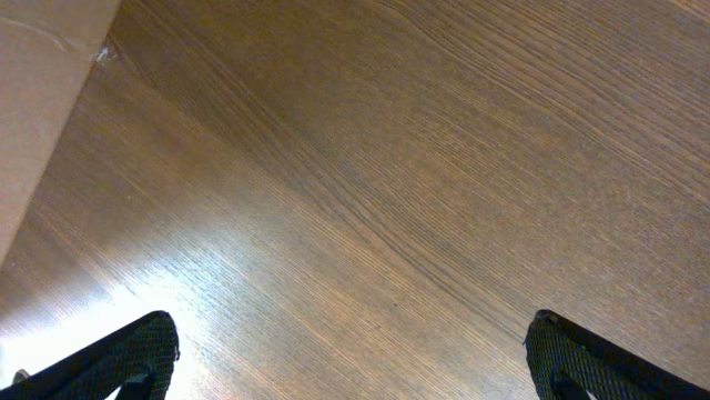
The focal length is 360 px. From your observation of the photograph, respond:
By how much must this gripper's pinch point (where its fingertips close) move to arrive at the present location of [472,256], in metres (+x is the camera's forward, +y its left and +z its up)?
(0.206, -0.097, -0.012)

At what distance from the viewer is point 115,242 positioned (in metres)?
0.39

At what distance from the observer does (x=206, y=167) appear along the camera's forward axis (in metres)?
0.36

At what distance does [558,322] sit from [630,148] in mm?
254

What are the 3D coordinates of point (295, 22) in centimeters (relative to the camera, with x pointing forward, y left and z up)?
(32.5, 5.5, 16.1)

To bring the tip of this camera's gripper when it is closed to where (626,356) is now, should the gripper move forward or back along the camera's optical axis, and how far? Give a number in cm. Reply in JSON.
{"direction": "back", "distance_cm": 2.7}

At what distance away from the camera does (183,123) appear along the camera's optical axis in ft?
1.18

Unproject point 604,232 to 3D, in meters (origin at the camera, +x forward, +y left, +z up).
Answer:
(0.276, -0.191, -0.025)

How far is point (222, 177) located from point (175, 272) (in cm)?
11.5

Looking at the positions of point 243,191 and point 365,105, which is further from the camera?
point 243,191

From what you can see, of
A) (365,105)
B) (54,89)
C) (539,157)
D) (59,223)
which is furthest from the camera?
(59,223)

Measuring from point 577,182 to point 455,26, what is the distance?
15.8cm

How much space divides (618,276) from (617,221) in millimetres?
42

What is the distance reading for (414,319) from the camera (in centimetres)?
31.6

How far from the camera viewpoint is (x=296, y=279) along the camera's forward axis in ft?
1.12

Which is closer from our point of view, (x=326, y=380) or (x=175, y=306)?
(x=326, y=380)

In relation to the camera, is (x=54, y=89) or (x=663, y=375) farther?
(x=54, y=89)

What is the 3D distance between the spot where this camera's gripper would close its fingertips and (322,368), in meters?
0.28

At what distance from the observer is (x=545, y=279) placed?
0.947ft

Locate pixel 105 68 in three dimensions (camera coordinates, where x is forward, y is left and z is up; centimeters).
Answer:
(37.9, 26.7, 14.1)

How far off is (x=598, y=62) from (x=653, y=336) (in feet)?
0.70

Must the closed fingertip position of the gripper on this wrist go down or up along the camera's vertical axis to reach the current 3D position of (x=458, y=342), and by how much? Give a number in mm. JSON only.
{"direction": "down", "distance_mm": 88}

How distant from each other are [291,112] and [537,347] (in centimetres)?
28.8

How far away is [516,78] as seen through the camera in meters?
0.28

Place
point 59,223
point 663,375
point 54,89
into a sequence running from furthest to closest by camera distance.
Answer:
point 59,223, point 54,89, point 663,375

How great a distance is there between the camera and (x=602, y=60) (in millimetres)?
269

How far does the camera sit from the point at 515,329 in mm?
296
